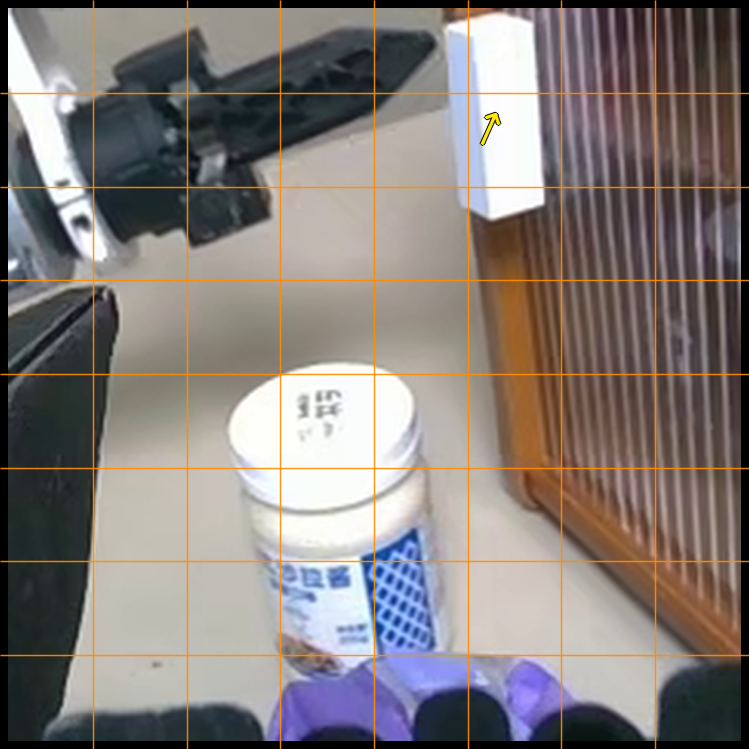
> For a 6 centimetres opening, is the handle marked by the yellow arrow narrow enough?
Yes
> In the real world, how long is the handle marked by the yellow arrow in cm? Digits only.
6.3
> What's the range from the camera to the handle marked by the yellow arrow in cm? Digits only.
36.4
